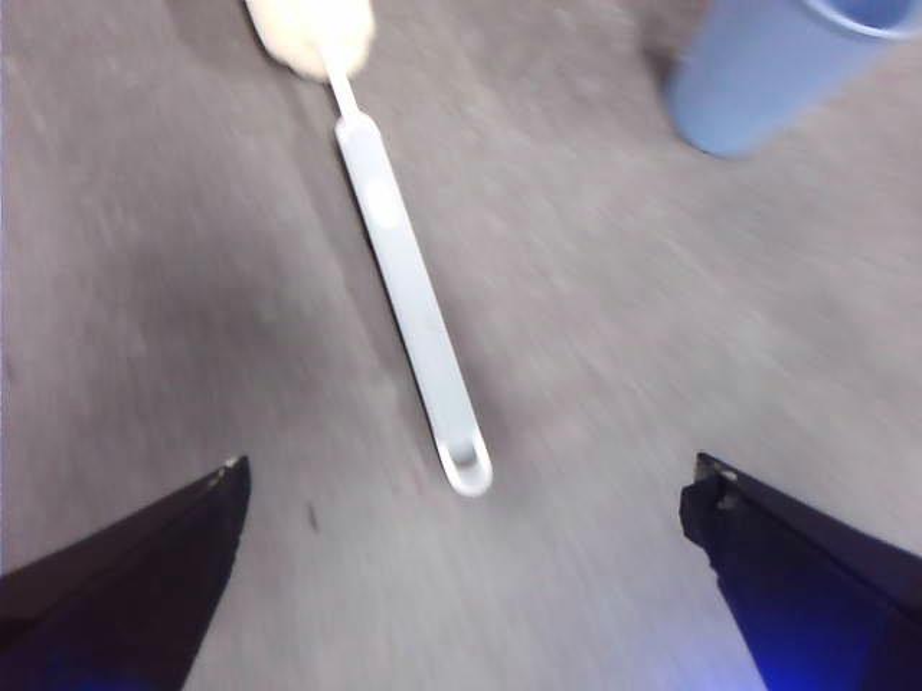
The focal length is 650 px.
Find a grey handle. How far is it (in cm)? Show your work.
Position in the image: (458, 442)
Opposite edges: (353, 114), (476, 494)
Apparent size = sqrt((476 - 353)^2 + (494 - 114)^2) = 399 px
Actual size: about 17.7 cm
Distance = focal length * actual size / apparent size = 650 * 17.7 / 399 = 28.8 cm
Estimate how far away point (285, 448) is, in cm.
26.0
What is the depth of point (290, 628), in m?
0.06
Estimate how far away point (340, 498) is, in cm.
25.8
